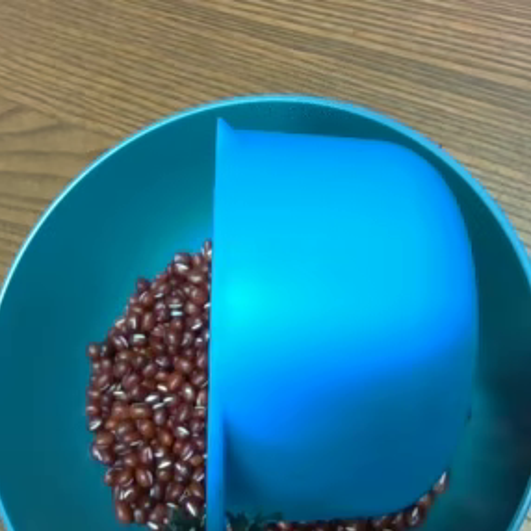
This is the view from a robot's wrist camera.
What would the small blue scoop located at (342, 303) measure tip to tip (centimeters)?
6.7 cm.
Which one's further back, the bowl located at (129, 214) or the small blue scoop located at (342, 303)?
The bowl is further away.
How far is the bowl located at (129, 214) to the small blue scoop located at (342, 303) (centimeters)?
It comes to 14.4 cm.
